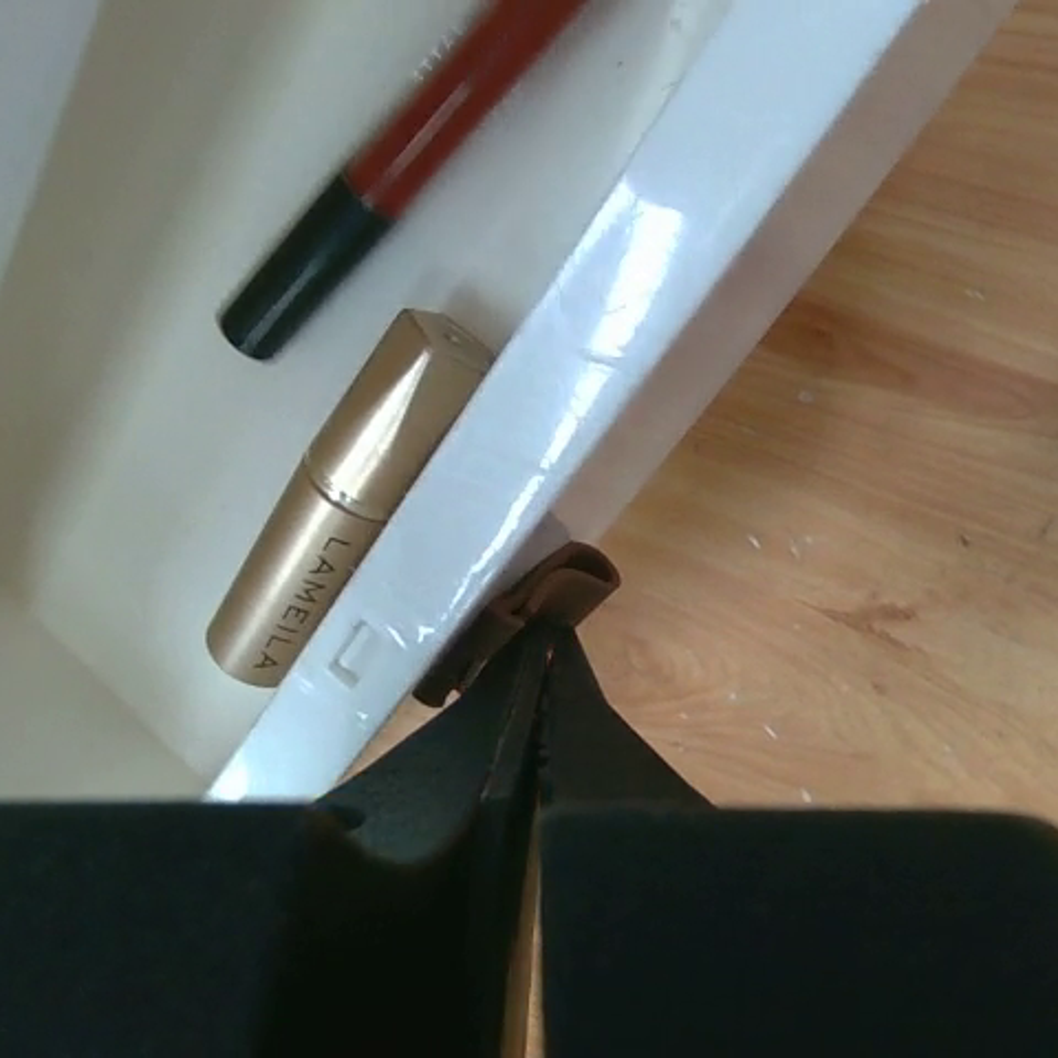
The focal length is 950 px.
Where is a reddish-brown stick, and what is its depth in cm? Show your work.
Position in the image: (417, 133)
Edges: (370, 139), (423, 186)
Apparent size = √((423 - 370)² + (186 - 139)²) = 71 px
Physical size ≈ 1.2 cm
Depth = focal length · physical size / apparent size = 950 · 1.2 / 71 = 16.1 cm
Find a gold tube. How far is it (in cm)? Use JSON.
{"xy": [329, 497], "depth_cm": 16.0}
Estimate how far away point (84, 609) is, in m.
0.218
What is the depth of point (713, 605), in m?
0.259
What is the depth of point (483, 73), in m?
0.157
